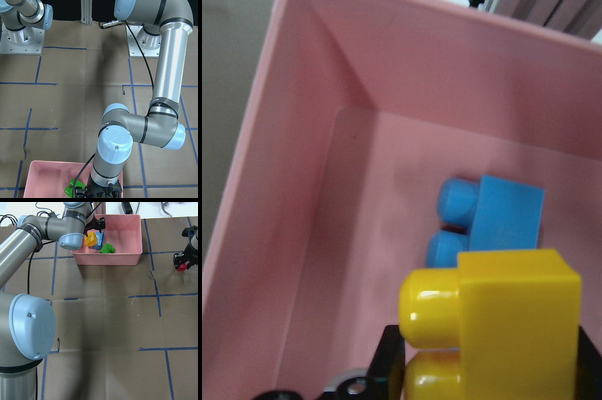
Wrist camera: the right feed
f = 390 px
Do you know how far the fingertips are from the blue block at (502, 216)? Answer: Roughly 8.0 centimetres.
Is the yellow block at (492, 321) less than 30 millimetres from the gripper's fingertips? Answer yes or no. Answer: No.
